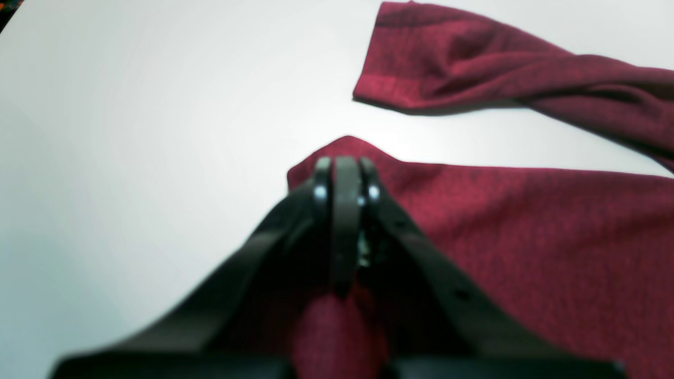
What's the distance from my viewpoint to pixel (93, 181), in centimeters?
It's roughly 17.5 centimeters from the lens.
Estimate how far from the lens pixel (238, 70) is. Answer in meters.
About 0.203 meters.
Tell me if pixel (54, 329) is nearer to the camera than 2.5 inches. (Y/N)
N
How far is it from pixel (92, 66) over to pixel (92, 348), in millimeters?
~189 millimeters
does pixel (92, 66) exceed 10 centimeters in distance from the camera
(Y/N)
Y
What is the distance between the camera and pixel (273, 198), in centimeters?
Somewhere near 16.2 centimeters.
